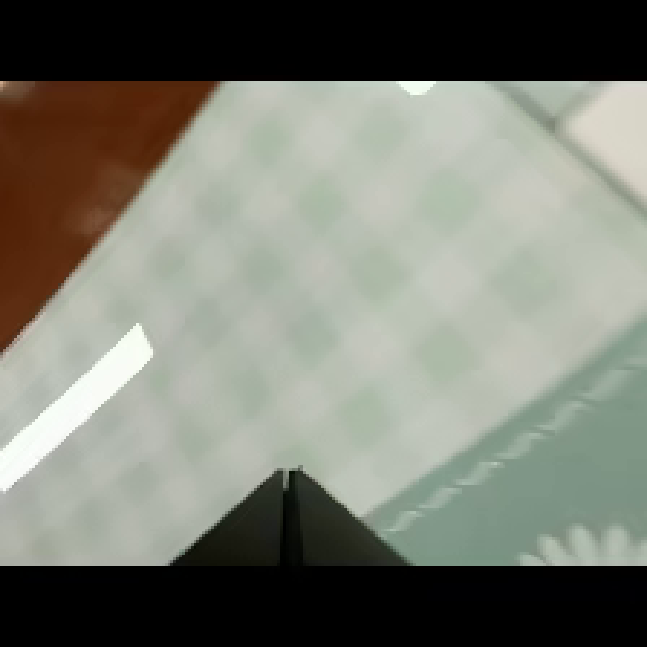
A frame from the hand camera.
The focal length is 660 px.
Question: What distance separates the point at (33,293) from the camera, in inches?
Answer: 27.9

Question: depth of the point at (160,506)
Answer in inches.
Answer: 24.2

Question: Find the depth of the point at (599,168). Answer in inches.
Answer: 17.8

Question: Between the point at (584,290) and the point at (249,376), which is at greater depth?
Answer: point at (249,376)

